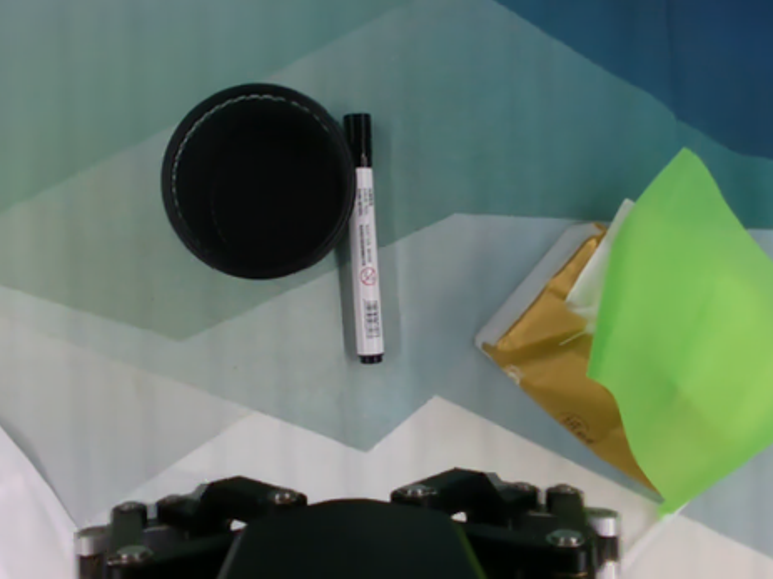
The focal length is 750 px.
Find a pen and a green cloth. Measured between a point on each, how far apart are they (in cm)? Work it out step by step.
Pen: pixel (356, 120), depth: about 42.8 cm
Green cloth: pixel (727, 354), depth: about 39.4 cm
Offset across the image: about 23.2 cm
Depth offset = 42.8 - 39.4 = 3.4 cm
Distance = sqrt(offset across the image^2 + depth offset^2) = sqrt(23.2^2 + 3.4^2) = 23.4 cm
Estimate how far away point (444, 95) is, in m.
0.444
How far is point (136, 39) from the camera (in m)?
0.440
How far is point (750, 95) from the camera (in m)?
0.447
